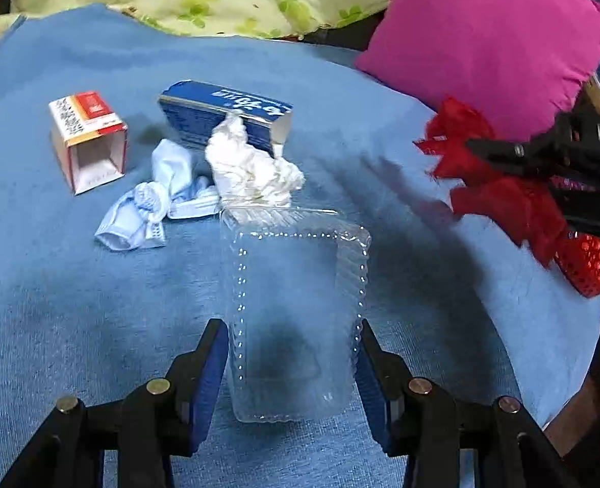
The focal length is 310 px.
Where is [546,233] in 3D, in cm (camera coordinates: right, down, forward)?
(11.6, -0.5, 11.4)

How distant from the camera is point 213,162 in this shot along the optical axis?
159 mm

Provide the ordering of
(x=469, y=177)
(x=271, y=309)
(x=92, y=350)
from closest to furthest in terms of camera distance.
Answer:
(x=271, y=309) → (x=92, y=350) → (x=469, y=177)

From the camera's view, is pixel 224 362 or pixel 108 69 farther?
pixel 108 69

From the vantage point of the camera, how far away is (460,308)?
0.627ft

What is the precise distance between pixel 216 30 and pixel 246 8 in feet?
0.375

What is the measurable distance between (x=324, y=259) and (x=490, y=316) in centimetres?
17.5

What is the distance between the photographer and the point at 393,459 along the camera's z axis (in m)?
0.125

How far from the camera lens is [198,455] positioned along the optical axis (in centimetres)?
10.9

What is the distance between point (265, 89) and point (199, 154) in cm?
16.0

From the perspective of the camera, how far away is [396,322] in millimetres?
173

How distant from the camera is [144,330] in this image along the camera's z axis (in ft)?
0.454

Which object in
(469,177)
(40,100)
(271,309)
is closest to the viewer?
(271,309)

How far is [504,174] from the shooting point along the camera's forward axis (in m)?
0.133

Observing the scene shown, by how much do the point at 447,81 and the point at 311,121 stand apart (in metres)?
0.271

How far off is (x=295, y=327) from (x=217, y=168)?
10.4cm

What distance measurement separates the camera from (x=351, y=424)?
5.28 inches

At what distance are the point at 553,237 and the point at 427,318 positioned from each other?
92mm

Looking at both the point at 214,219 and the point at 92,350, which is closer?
the point at 92,350

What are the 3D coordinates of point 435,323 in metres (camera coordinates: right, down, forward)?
(0.085, 0.049, 0.178)

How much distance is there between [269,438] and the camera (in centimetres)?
12.3

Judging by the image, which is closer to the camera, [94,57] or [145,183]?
[145,183]

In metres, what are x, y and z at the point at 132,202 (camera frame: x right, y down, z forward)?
(-0.094, -0.024, 0.159)
